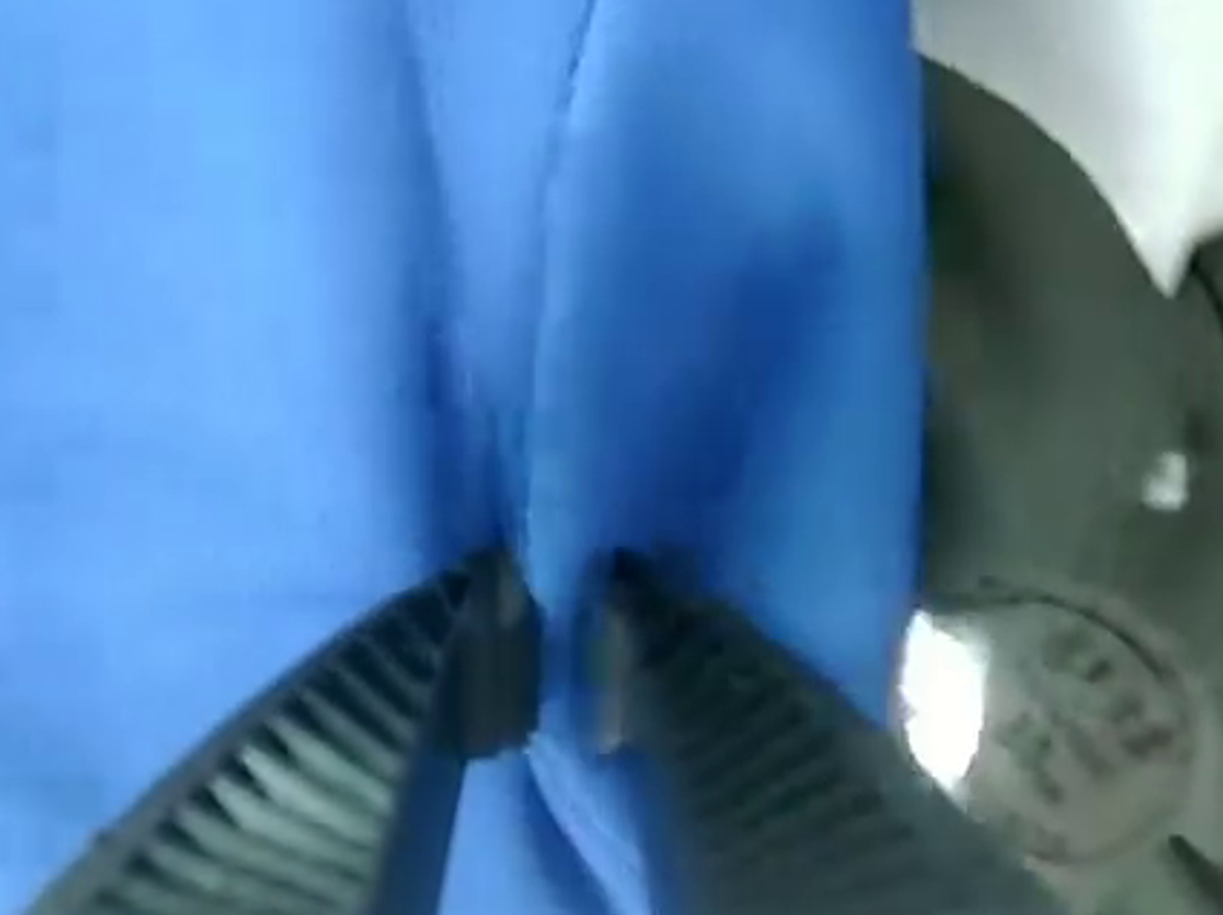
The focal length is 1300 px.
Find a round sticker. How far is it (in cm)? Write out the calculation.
Location: (1080, 723)
Endpoints: (922, 616), (1172, 814)
Size in pixels = sqrt((1172 - 922)^2 + (814 - 616)^2) = 319 px
Physical size: about 3.1 cm
Distance = focal length * physical size / size in pixels = 1300 * 3.1 / 319 = 12.6 cm
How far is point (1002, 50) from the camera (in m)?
0.125
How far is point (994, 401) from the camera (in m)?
0.117
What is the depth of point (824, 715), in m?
0.101
